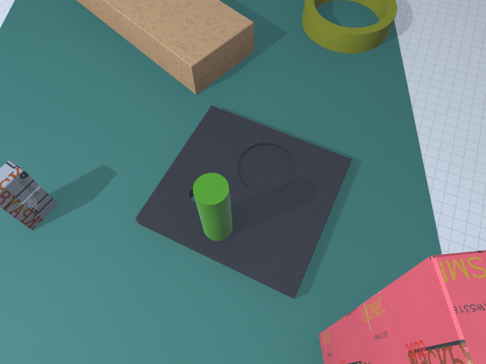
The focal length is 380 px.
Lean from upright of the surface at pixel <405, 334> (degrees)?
0
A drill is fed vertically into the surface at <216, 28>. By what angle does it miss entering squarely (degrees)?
0
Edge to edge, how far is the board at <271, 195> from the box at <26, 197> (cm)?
7.1
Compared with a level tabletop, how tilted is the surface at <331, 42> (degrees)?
90
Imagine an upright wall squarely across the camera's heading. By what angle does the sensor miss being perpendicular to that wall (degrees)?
28
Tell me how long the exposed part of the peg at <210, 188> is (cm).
6.4
